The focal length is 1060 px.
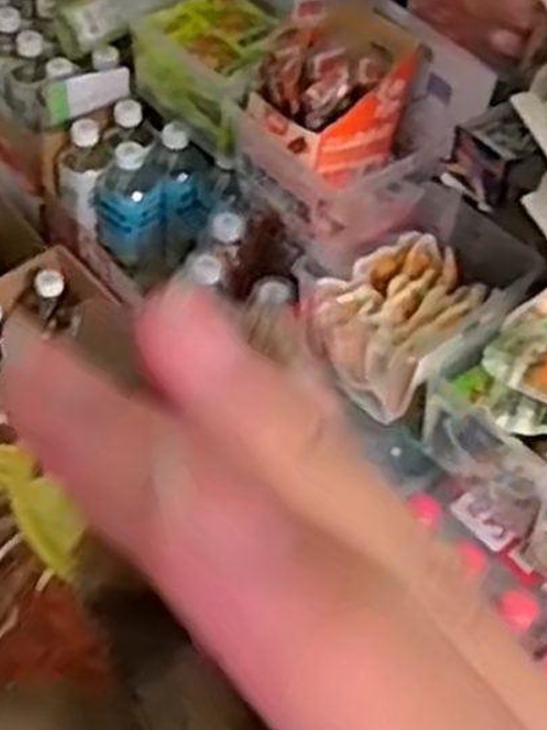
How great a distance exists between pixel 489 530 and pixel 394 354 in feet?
0.600

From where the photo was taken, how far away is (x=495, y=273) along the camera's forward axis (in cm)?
109.4

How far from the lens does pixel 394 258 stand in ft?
3.578

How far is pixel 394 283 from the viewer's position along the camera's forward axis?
1082 mm

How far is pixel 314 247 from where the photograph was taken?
44.08 inches

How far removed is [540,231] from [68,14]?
0.616 m

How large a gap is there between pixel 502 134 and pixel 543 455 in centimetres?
32.1

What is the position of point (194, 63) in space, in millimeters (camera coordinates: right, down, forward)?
(-88, -332, 1164)

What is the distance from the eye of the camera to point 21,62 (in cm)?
129.8

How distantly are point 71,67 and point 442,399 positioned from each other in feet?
2.021

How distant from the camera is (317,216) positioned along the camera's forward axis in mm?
1087

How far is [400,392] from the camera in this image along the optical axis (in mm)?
1017

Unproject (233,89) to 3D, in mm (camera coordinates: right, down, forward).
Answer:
(-43, -294, 1132)

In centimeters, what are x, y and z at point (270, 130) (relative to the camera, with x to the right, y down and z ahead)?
(-0.4, -24.1, 108.9)

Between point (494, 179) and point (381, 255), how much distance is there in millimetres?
139

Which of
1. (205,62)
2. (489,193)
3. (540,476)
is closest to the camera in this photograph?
(540,476)

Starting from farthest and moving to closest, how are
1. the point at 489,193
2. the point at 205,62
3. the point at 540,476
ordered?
the point at 205,62 > the point at 489,193 > the point at 540,476

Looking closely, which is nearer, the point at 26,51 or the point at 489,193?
the point at 489,193

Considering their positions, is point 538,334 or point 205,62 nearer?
point 538,334

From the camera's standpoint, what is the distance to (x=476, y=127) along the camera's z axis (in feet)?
3.407

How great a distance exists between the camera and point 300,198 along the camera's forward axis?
108.5 centimetres

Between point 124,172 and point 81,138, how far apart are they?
6.6 centimetres

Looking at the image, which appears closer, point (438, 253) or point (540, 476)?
point (540, 476)
